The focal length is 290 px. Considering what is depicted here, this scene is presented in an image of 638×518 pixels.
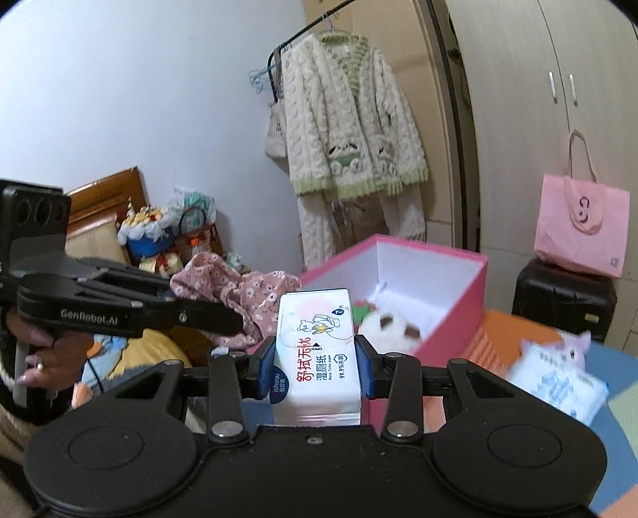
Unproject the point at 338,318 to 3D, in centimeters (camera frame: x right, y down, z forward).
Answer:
(1.3, 2.0, 14.9)

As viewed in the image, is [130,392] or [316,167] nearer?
[130,392]

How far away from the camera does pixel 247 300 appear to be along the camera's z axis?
18.5 centimetres

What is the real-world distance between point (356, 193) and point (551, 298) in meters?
0.723

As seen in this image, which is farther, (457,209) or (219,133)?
(219,133)

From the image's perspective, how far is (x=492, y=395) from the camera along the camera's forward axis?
69 millimetres

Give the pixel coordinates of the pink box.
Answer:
(451, 293)

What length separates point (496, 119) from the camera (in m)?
0.746

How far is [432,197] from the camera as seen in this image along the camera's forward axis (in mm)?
1196

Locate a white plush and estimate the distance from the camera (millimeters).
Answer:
(388, 328), 336 millimeters

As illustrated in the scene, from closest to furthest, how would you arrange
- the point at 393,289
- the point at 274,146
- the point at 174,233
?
the point at 393,289 < the point at 174,233 < the point at 274,146

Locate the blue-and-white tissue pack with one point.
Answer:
[558,388]

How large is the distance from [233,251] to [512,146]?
1.346 metres

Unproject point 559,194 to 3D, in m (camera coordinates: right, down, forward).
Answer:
(0.731, -0.247, 0.635)

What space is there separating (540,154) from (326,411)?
1.017 m

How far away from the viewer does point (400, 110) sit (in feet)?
3.190

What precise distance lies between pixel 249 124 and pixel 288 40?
487mm

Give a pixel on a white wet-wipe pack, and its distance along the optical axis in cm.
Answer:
(315, 350), 13.3 cm

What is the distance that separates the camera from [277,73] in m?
1.231

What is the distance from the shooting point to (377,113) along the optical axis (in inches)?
38.78

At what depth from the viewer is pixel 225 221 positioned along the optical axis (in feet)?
4.733
